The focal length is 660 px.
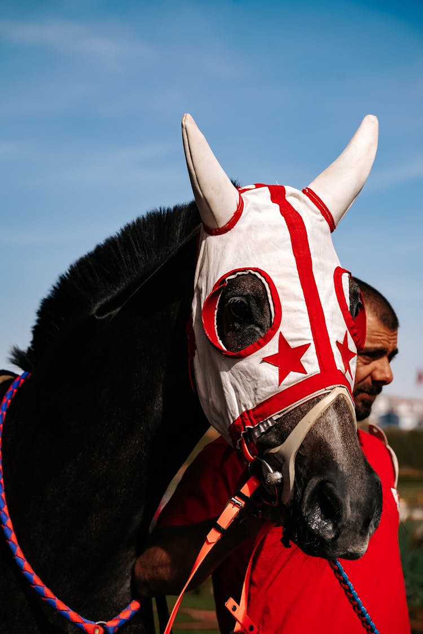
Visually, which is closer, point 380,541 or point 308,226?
point 308,226

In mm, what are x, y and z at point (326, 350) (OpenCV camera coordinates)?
(406, 120, 2338)

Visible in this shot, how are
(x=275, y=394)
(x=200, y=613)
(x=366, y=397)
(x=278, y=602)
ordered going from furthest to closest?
(x=200, y=613), (x=366, y=397), (x=278, y=602), (x=275, y=394)

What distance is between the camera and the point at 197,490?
319 cm

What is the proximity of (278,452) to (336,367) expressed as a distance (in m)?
0.36

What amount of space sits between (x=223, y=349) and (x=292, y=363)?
265mm

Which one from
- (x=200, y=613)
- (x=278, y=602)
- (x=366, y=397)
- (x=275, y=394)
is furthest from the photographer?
(x=200, y=613)

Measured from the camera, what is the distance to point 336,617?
3000 mm

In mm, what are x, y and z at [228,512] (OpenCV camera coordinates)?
(63, 713, 2408)

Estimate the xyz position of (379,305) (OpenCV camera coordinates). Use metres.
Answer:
(1.10, -0.07, 4.32)

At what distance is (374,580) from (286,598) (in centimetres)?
44

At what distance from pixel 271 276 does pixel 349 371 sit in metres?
0.46

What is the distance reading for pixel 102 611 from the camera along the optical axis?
2668 mm

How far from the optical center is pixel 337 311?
246 cm

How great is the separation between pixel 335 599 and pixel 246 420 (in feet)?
3.97

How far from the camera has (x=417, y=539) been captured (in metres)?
10.1

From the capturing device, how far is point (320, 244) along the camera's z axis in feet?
8.43

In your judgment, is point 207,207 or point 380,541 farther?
point 380,541

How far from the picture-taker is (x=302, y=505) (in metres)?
2.18

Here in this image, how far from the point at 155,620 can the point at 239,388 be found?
755 centimetres

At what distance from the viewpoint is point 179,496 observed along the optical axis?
126 inches

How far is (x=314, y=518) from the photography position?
216 centimetres

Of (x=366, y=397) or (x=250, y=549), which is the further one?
(x=366, y=397)
